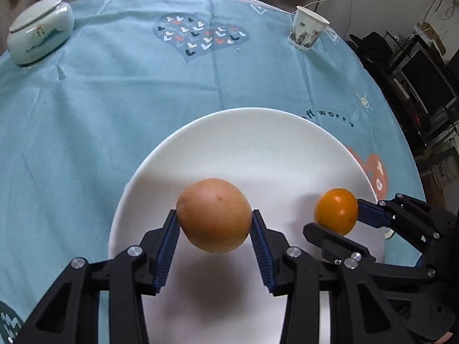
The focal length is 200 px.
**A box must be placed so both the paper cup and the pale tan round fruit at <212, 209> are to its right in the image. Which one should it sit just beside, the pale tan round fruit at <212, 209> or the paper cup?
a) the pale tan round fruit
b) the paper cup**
a

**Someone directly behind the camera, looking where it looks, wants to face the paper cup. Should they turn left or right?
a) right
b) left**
a

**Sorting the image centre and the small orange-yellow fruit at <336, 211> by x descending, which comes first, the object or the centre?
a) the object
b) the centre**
a

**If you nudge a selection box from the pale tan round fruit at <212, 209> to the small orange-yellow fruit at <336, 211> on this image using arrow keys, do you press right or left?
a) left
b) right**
b

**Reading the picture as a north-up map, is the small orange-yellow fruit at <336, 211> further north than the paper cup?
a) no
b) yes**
a

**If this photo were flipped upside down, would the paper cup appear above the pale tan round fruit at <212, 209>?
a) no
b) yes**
a

